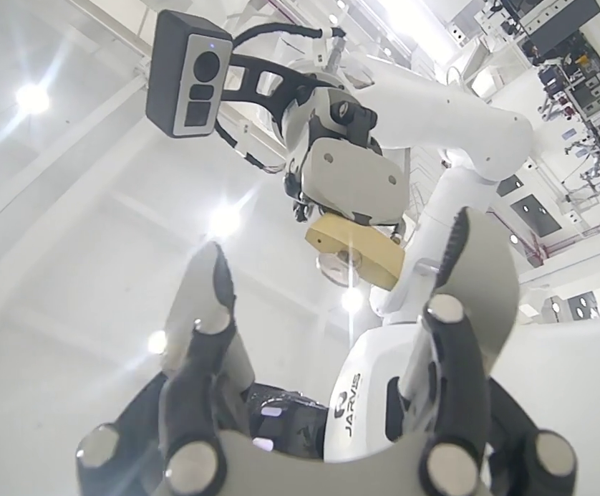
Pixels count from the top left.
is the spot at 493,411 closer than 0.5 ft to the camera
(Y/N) Y
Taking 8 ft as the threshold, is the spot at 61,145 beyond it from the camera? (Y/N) Y
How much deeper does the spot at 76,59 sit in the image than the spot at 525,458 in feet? Close to 15.7 ft.
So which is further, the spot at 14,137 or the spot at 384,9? Farther: the spot at 384,9
